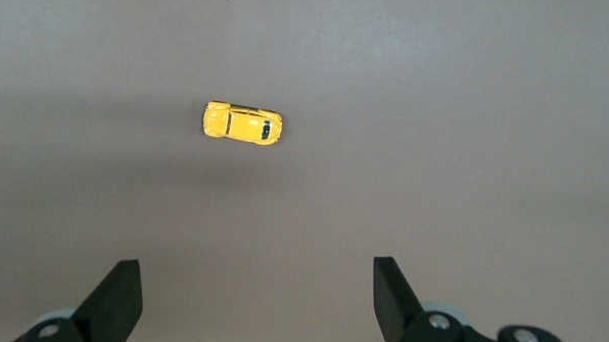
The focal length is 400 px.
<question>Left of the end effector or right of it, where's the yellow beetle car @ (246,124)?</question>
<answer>Hmm, left.</answer>
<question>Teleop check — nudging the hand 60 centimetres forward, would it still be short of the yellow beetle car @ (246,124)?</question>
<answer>No</answer>
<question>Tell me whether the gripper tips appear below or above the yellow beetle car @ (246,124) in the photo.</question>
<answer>The gripper tips appear below the yellow beetle car @ (246,124) in the photo.</answer>
